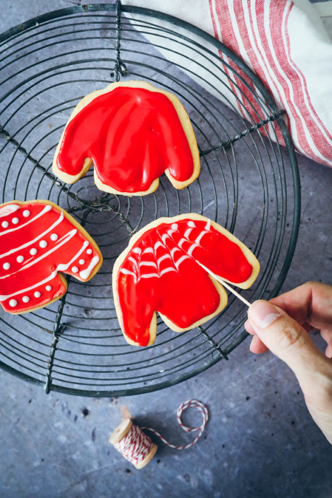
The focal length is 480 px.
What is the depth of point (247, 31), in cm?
32.0
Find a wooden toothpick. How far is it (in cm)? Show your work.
Position in the image: (224, 284)
Opposite edges: (195, 259), (250, 306)
Span in the image = sqrt((250 - 195)^2 + (306 - 259)^2) = 72 px
True span: about 4.4 cm
Depth = focal length * true span / span in the image = 480 * 4.4 / 72 = 29.3 cm
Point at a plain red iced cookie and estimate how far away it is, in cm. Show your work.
Position in the image: (128, 140)
Opposite edges: (60, 141), (195, 140)
Span in the image = sqrt((195 - 60)^2 + (141 - 140)^2) = 135 px
True span: about 9.1 cm
Depth = focal length * true span / span in the image = 480 * 9.1 / 135 = 32.4 cm
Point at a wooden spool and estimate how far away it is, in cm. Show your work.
Position in the image: (123, 434)
Opposite edges: (117, 427), (149, 460)
Span in the image = sqrt((149 - 117)^2 + (460 - 427)^2) = 46 px
True span: about 3.5 cm
Depth = focal length * true span / span in the image = 480 * 3.5 / 46 = 36.5 cm
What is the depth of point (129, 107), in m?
0.319
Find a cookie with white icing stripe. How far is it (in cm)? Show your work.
Position in the image: (177, 275)
Opposite edges: (116, 311), (236, 239)
Span in the image = sqrt((236 - 116)^2 + (311 - 239)^2) = 140 px
True span: about 9.7 cm
Depth = focal length * true span / span in the image = 480 * 9.7 / 140 = 33.3 cm
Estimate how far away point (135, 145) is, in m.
0.320
